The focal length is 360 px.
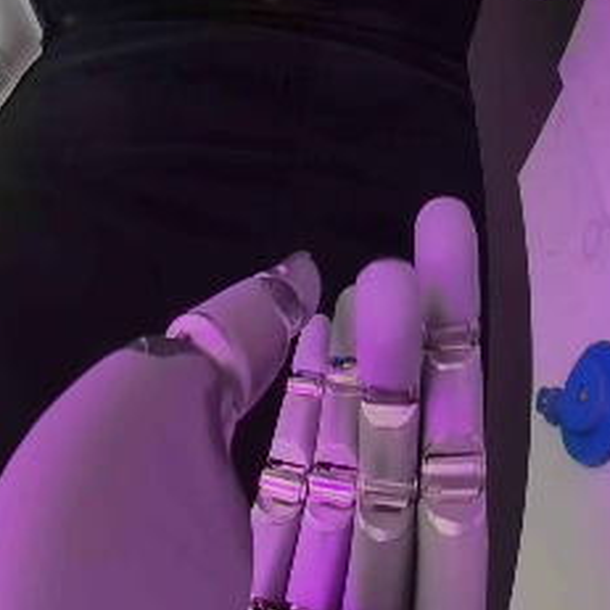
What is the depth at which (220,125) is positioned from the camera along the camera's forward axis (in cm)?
88.9

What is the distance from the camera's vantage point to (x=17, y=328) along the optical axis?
0.67m

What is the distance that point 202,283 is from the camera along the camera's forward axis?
26.81 inches

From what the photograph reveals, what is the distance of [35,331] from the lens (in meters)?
0.66

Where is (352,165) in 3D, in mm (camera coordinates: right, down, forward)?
(111, -249, 798)

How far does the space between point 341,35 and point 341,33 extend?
0.01 m

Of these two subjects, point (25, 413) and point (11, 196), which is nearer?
point (25, 413)

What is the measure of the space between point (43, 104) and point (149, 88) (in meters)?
0.54

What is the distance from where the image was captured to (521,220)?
0.38 meters

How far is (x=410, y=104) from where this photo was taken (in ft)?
2.95

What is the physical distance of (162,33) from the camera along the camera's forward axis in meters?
1.18

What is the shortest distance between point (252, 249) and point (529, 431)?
55.1 centimetres

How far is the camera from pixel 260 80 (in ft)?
3.17

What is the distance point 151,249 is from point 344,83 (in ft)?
2.05

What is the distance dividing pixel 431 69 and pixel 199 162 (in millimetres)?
699

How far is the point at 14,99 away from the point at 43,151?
2.068 ft

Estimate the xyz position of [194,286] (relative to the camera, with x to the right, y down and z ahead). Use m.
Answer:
(-0.214, -0.033, 0.681)

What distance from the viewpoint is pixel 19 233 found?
806 millimetres

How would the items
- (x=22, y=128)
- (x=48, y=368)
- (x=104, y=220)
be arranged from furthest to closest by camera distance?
(x=22, y=128) → (x=104, y=220) → (x=48, y=368)

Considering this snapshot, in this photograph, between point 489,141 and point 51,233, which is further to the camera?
point 51,233

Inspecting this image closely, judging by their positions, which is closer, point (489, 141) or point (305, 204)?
point (489, 141)

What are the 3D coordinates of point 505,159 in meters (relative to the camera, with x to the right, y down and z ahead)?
(0.263, -0.157, 0.436)

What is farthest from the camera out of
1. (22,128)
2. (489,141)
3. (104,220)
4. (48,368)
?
(22,128)
